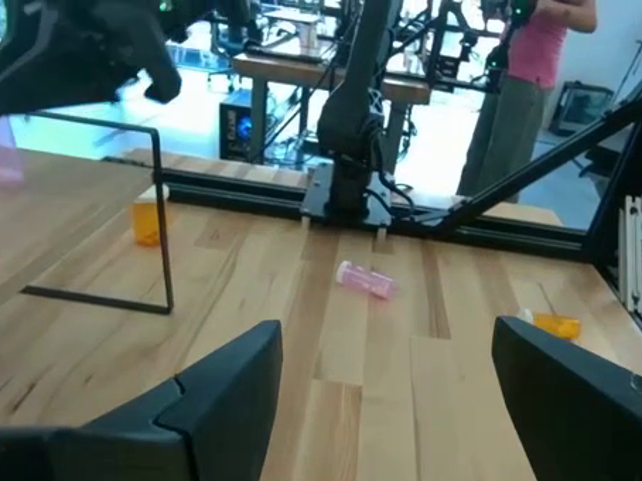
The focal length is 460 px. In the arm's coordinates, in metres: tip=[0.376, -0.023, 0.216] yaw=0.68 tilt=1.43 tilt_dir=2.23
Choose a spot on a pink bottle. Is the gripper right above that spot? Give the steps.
Pink bottle: at (358, 277)
Where the gripper would land: below the image
Offset right in the image: about 0.032 m
Offset up in the image: about 0.367 m
Image right, in the arm's axes = (cos(yaw), sin(yaw)) = (cos(0.68), sin(0.68)) = (0.778, 0.629)
Image up, in the arm's axes = (-sin(yaw), cos(yaw)) = (-0.629, 0.778)
Move = offset right * image right + offset up * image up = 0.032 * (0.778, 0.629) + 0.367 * (-0.629, 0.778) = (-0.206, 0.306) m
Target = tip + move = (0.376, -0.023) + (-0.206, 0.306) = (0.170, 0.283) m
Length of the move = sqrt((-0.206)^2 + 0.306^2) = 0.369 m
Lined up (within 0.02 m)? 0.369 >= 0.02, so no
